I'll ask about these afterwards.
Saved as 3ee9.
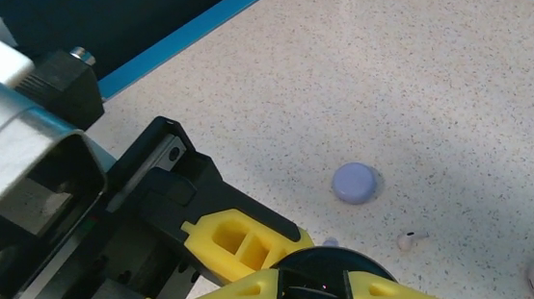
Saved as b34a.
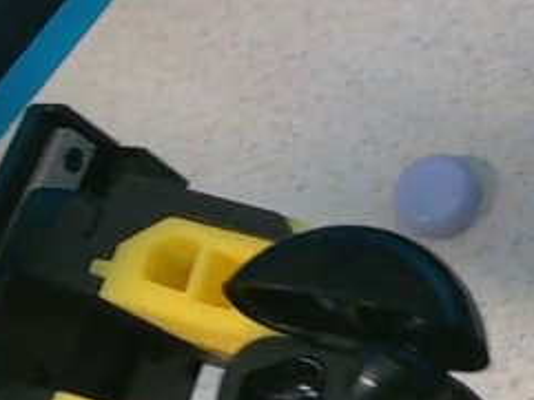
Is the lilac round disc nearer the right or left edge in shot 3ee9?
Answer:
Right.
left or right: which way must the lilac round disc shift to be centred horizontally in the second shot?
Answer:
Left.
